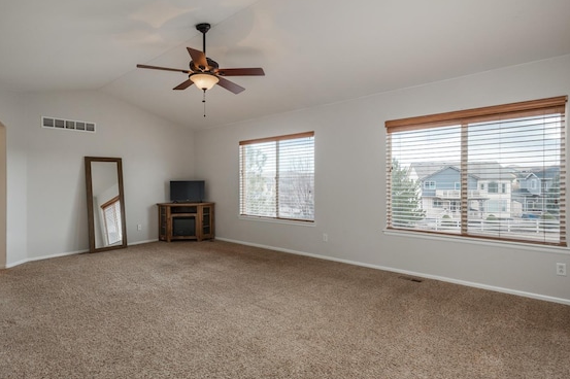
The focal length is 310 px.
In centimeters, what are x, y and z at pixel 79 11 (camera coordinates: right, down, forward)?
(-188, -163, 278)

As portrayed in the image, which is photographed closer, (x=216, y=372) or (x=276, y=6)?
(x=216, y=372)

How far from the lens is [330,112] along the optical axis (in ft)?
17.0

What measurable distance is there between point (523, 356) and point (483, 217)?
187cm

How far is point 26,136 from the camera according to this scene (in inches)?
197

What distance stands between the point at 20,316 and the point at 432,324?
3.92 meters

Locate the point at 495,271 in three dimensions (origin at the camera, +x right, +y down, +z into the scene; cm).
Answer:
(247, 96, 379)

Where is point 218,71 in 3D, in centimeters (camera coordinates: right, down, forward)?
(-70, -122, 321)

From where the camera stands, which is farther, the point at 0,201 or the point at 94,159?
the point at 94,159

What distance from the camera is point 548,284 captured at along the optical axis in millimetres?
3480

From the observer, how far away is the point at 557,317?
3075 millimetres

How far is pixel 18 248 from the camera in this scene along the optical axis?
490cm

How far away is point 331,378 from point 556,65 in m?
3.86

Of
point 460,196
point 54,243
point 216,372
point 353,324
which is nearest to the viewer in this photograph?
point 216,372

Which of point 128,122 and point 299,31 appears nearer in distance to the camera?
point 299,31

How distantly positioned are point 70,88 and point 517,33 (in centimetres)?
639

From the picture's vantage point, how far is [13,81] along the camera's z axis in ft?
14.3

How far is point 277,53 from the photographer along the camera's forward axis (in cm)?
390

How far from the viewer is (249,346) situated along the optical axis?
2.50m

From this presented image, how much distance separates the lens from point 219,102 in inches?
226

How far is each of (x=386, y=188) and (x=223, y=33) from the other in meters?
3.00

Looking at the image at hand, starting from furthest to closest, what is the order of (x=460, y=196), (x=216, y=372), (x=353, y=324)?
(x=460, y=196)
(x=353, y=324)
(x=216, y=372)

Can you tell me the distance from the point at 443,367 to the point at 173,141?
21.5 feet
